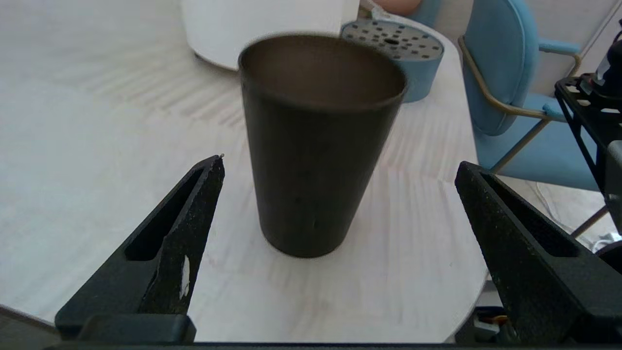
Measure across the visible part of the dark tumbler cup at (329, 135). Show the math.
Real size ≈ 12.9 cm
Edges: (318, 35), (342, 241)
Size in pixels = √((342 − 318)² + (241 − 35)²) = 207 px
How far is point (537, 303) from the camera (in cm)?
7.7
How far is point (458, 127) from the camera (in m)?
0.350
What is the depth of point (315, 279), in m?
0.203
